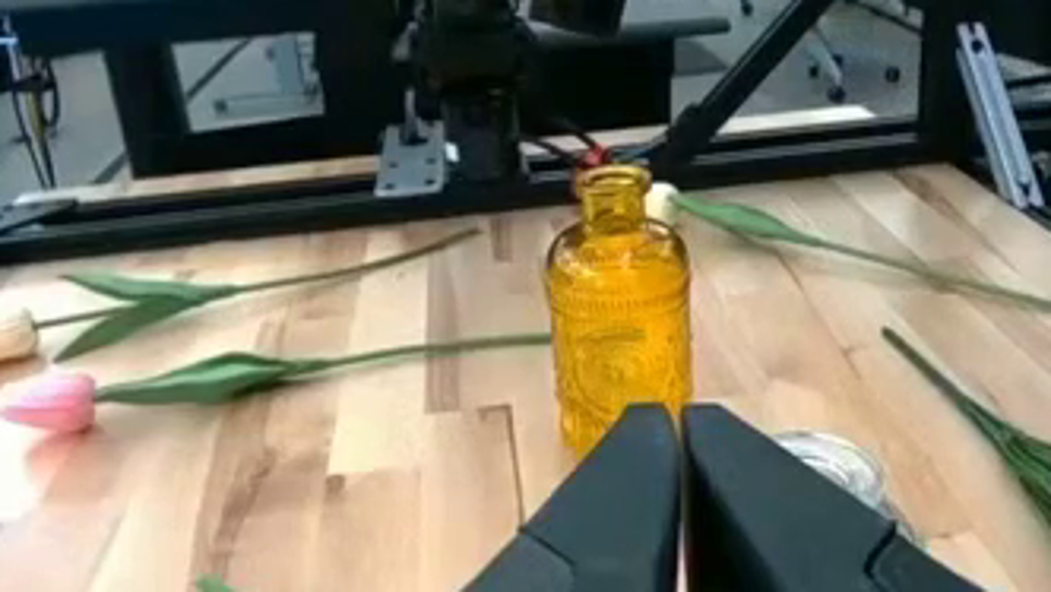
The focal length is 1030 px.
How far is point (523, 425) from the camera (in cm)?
50.2
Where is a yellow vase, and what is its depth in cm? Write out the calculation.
Position in the image: (615, 254)
Edge pixels: (553, 315), (688, 301)
Span in the image = sqrt((688 - 553)^2 + (315 - 301)^2) = 136 px
Physical span ≈ 5.9 cm
Depth = focal length * physical span / span in the image = 1030 * 5.9 / 136 = 44.7 cm
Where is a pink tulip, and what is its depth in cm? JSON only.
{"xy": [52, 403], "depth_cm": 51.6}
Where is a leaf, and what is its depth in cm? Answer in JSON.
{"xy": [121, 324], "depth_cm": 62.8}
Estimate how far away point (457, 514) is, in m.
0.44
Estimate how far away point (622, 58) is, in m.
1.08
